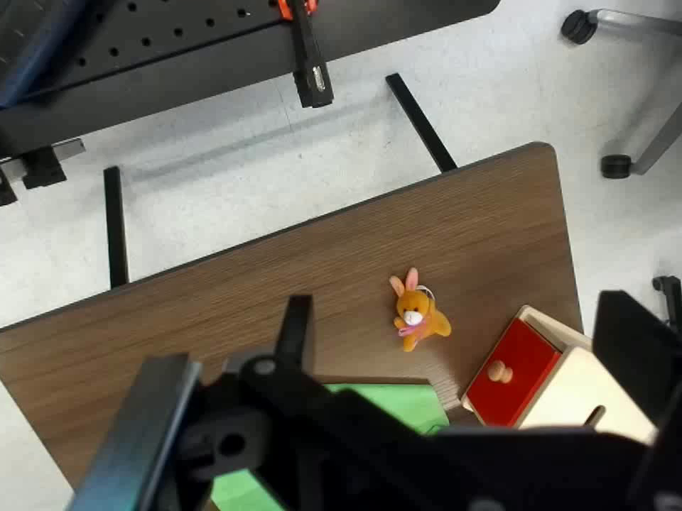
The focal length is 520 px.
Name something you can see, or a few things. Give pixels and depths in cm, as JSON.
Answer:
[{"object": "soft rabbit", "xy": [419, 311], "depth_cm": 56.3}, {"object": "round knob", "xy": [499, 371], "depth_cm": 60.2}, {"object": "red drawer", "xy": [518, 391], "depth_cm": 56.8}, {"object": "brown desk", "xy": [234, 297], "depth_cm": 56.4}]

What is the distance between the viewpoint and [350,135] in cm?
127.5

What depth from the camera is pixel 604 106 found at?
1.357 m

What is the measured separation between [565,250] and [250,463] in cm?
55.6

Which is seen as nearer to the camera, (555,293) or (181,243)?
(555,293)

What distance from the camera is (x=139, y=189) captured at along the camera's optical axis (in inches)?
48.81

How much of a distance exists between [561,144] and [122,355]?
122.3cm

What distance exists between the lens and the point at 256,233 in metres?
1.316

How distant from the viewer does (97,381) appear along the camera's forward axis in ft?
1.892

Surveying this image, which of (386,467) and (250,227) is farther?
(250,227)

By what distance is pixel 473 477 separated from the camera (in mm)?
73

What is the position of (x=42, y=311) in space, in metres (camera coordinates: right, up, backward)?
(-0.712, -0.134, -1.292)

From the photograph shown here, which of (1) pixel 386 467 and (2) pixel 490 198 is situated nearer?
(1) pixel 386 467

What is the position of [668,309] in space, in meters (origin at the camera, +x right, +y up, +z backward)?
(1.041, -0.173, -1.597)

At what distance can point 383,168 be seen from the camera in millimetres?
1317

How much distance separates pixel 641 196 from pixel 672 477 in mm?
1630

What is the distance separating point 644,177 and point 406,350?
1200 mm

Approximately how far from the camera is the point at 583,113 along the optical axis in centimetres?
135.6
